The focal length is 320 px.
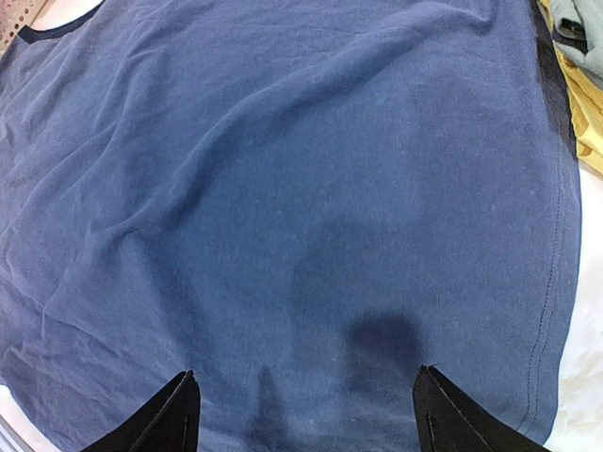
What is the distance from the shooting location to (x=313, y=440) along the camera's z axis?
0.485ft

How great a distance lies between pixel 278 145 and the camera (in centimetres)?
18.1

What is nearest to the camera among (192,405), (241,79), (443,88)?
(192,405)

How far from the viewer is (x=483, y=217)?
0.156m

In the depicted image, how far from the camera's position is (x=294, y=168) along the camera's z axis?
0.177 meters

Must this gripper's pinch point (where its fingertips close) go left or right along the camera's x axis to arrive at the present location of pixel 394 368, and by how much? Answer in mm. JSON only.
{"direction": "right", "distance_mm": 46}

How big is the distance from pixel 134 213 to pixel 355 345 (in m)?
0.157

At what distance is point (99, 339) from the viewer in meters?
0.178

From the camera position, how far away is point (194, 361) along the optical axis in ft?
0.541

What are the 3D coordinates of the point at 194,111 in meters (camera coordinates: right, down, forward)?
(-0.072, -0.075, 0.197)

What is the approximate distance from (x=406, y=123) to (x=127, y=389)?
0.239 m

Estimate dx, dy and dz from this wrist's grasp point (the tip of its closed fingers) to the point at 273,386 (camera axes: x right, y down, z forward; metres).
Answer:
(-0.017, 0.033, 0.063)

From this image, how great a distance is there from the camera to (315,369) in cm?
15.6

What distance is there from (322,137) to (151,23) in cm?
20.4

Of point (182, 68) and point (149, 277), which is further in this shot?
point (182, 68)

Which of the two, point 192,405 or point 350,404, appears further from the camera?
point 350,404

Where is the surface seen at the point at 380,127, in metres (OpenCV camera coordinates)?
(0.044, -0.055, 0.174)

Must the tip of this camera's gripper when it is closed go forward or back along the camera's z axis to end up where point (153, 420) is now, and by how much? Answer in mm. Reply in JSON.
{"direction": "back", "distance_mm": 30}

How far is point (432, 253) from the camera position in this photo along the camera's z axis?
157 mm

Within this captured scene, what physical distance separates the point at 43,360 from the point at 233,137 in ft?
0.759

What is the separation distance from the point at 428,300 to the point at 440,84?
0.129 metres

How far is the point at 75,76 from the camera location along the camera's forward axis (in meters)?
0.232

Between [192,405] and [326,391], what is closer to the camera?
[192,405]

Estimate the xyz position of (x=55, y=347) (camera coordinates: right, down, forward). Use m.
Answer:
(-0.190, 0.094, 0.183)

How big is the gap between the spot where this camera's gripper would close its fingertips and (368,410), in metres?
0.077

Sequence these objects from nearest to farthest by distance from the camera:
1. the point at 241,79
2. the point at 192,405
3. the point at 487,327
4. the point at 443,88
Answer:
the point at 192,405 → the point at 487,327 → the point at 443,88 → the point at 241,79

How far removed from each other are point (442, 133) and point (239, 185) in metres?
0.121
